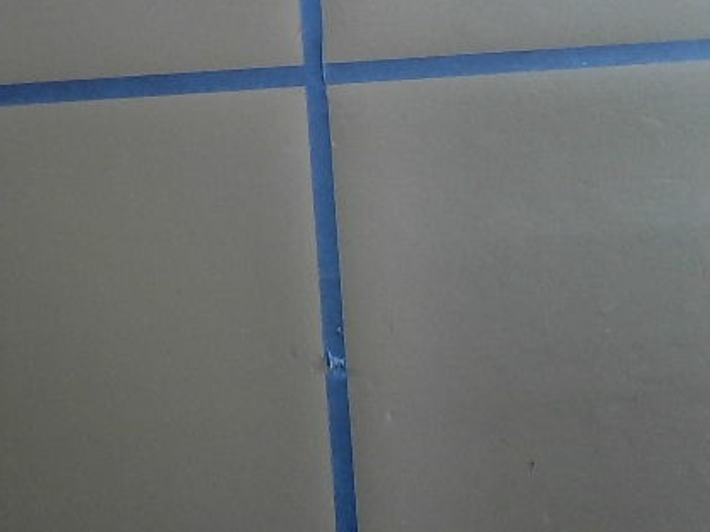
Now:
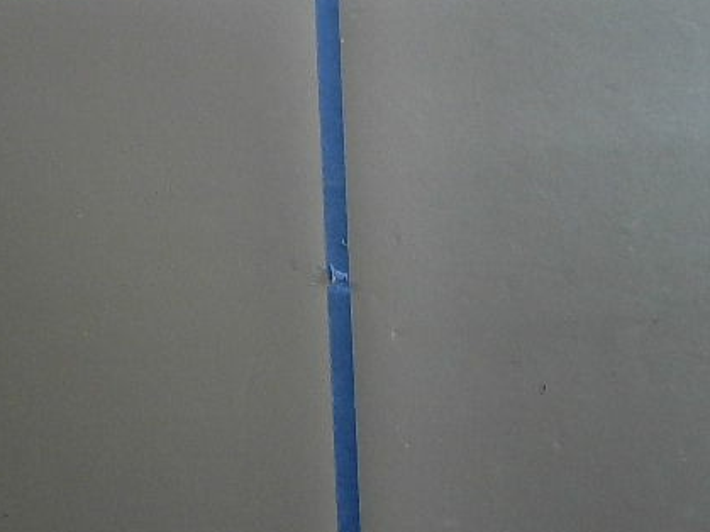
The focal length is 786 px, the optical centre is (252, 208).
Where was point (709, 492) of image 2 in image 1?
out of view
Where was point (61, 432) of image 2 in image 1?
[76, 520]
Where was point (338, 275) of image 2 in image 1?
[335, 361]
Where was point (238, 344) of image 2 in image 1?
[242, 430]
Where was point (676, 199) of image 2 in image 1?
[648, 283]
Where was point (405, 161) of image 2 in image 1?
[395, 254]
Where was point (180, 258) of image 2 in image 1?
[186, 350]
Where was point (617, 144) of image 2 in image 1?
[591, 234]
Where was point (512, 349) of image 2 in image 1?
[501, 429]
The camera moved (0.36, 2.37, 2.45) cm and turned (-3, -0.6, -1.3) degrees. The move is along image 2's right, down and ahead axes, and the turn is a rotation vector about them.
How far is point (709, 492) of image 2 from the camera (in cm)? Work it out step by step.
Same point in image 1: out of view, so can't triangulate
Depth ≈ 34.9 cm
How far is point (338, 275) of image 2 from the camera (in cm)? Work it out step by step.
Same point in image 1: (335, 361)
Lens distortion: small
Without the rotation = (335, 361) rotated by (3, 0.6, 1.3) degrees = (340, 321)
Shift in y = 321 − 275 = 46 px
Pixels from centre = 321 − 208 = 113 px
Depth = (focal length × move down − pixels from centre × move ahead) ÷ shift = (786 × 2.37 − 113 × 2.45) ÷ 46 = (1862.82 − 276.85) ÷ 46 = 1585.97 ÷ 46 = 34.5 cm
